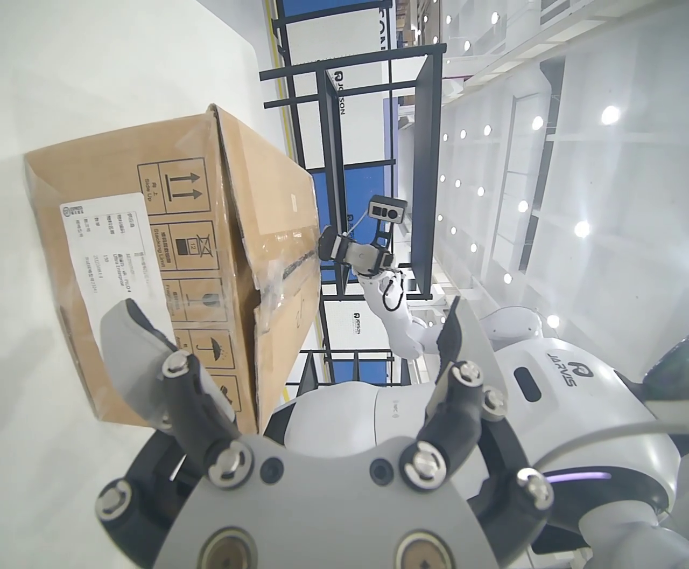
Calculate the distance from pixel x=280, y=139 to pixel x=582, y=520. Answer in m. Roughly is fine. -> 2.82m
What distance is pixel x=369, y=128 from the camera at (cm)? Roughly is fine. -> 255cm
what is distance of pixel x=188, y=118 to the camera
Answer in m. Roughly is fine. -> 0.15m
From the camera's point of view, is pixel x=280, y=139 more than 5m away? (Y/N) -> N
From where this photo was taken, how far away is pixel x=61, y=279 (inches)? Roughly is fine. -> 7in
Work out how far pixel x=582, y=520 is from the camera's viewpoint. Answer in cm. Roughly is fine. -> 30cm
